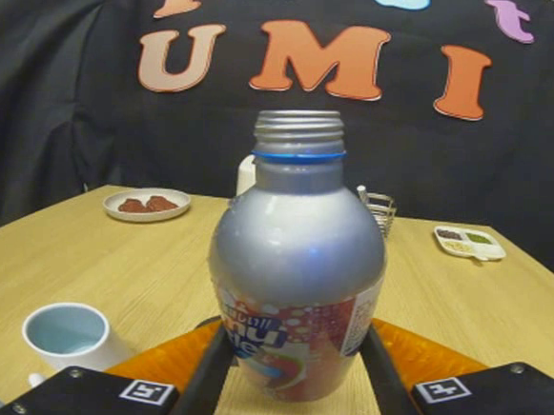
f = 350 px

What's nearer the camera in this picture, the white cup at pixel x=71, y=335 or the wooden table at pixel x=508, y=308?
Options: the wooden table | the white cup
the white cup
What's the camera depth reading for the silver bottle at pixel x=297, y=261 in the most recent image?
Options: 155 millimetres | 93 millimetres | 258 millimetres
93 millimetres
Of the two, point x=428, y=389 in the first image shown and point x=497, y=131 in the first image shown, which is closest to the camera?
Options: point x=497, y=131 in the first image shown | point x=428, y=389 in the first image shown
point x=428, y=389 in the first image shown
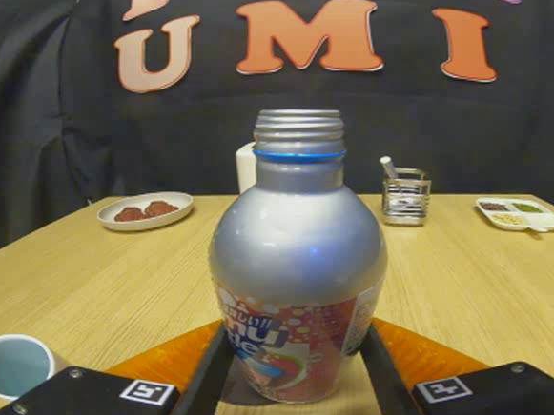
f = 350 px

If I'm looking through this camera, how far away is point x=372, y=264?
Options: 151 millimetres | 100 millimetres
100 millimetres
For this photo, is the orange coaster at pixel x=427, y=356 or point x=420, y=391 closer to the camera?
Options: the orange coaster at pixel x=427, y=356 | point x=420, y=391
point x=420, y=391
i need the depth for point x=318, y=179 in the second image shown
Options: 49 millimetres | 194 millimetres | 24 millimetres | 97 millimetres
97 millimetres
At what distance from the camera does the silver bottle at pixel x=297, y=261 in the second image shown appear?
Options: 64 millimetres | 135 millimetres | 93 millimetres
93 millimetres
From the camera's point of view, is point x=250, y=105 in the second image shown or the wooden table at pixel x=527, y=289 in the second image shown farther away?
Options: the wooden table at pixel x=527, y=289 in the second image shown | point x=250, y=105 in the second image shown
point x=250, y=105 in the second image shown
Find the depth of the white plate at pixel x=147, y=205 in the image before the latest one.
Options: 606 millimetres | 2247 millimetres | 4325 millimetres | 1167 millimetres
606 millimetres
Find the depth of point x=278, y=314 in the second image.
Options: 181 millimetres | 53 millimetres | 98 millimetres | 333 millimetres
98 millimetres
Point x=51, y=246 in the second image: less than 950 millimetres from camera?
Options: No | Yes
Yes
